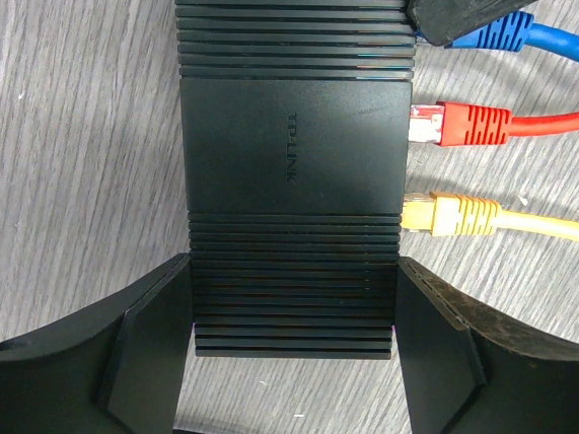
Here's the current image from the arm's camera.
(1) Work out how far the spot at pixel 332,432 is from the camera's viewpoint. Roughly is fine.
Solution: 8 inches
(2) Estimate the camera's range to the spot at pixel 514,294. Roughly is fine.
Solution: 7 inches
(3) So how far away from us is the spot at pixel 279,312 in this picture? Roughly is fine.
Solution: 5 inches
(4) Straight-line distance, the spot at pixel 503,373 to the spot at pixel 315,157? Roughly is fine.
Solution: 3 inches
(5) Taking 5 inches as the threshold, is the spot at pixel 503,373 beyond it from the camera?
Solution: no
(6) Measure the spot at pixel 332,432 to the spot at pixel 514,294, straight line. Roughly is fine.
Solution: 4 inches
